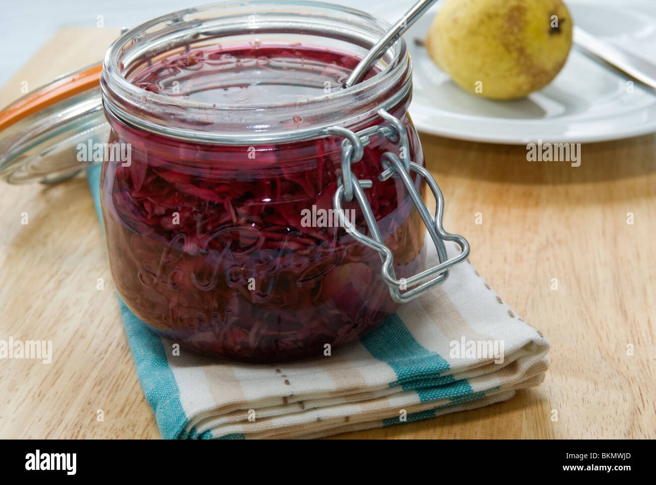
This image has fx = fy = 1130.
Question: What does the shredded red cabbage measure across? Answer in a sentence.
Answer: The real width of the shredded red cabbage is roughly 10.5 cm.

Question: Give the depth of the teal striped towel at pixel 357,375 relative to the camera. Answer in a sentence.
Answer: The teal striped towel at pixel 357,375 appears at a camera distance of 39.0 cm.

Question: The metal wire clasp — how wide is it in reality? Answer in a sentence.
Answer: The breadth of the metal wire clasp is about 3.3 cm.

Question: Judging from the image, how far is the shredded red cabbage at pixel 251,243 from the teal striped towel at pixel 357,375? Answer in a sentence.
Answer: The straight-line distance between the shredded red cabbage at pixel 251,243 and the teal striped towel at pixel 357,375 is 6.3 cm.

